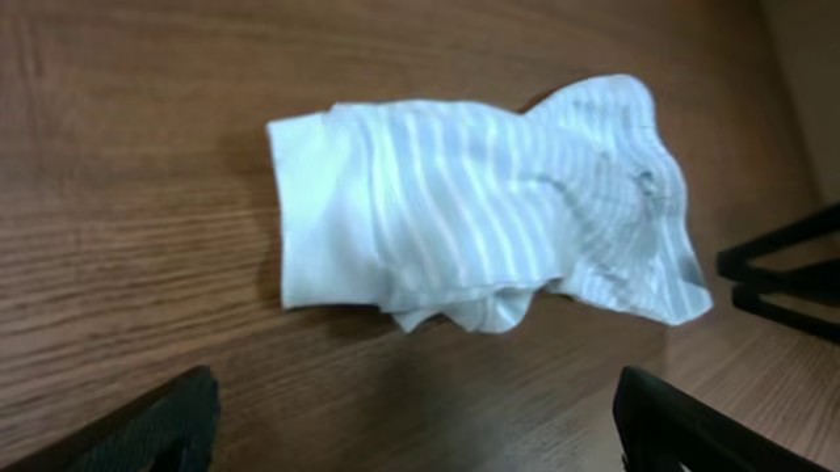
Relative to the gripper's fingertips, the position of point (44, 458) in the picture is lower.
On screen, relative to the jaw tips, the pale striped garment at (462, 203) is higher.
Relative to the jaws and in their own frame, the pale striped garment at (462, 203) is 1.6 centimeters to the right, 1.4 centimeters up and 7.6 centimeters forward.
